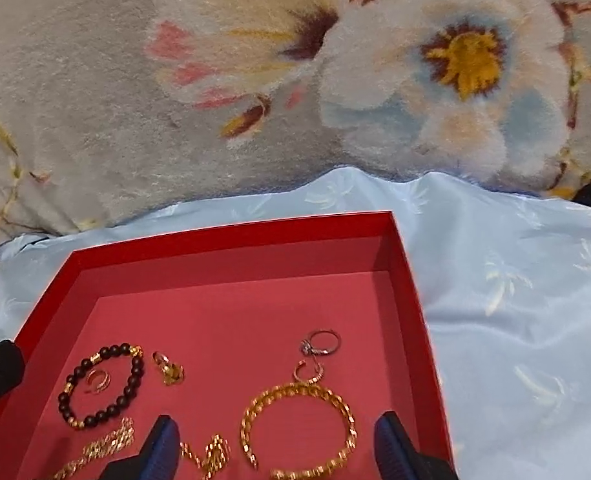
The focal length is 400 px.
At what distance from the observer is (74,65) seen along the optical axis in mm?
318

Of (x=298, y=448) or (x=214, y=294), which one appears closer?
(x=298, y=448)

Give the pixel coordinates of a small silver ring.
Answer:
(321, 343)

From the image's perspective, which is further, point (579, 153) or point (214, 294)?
point (579, 153)

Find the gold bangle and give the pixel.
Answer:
(298, 430)

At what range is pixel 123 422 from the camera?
0.200m

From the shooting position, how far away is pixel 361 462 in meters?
0.166

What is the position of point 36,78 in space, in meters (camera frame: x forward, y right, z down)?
(0.325, -0.256, -0.182)

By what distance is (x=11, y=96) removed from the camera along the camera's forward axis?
33.5 centimetres

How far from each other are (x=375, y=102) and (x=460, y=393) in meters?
0.240

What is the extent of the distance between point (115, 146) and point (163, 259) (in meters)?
0.175

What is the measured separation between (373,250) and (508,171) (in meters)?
0.182

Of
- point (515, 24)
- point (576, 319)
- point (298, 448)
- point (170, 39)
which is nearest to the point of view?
point (298, 448)

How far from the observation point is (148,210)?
433mm

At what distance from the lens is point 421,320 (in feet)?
0.577

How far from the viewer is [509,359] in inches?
8.23

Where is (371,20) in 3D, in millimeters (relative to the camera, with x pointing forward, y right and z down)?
(277, 59, -175)

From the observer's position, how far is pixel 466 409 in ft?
0.612

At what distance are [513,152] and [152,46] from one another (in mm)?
331
